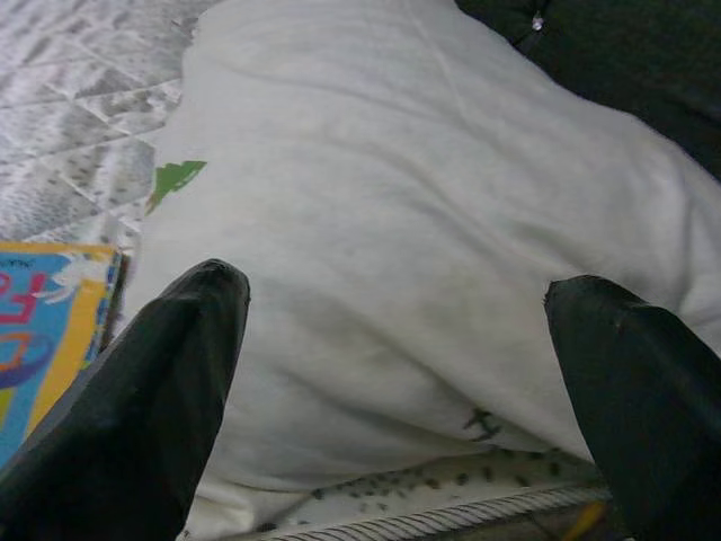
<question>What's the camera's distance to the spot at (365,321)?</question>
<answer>around 19.2 centimetres</answer>
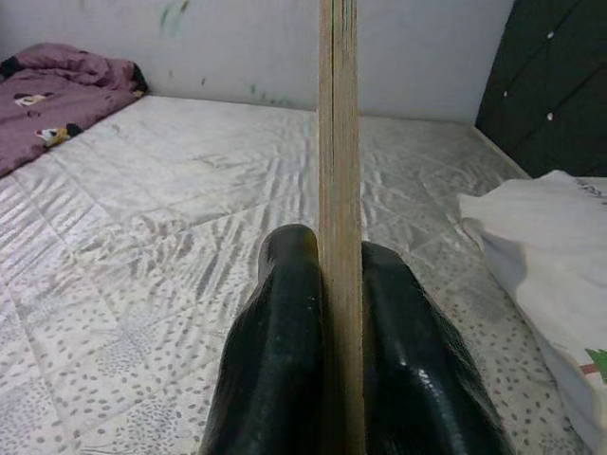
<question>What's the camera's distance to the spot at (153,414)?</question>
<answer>around 43.4 centimetres</answer>
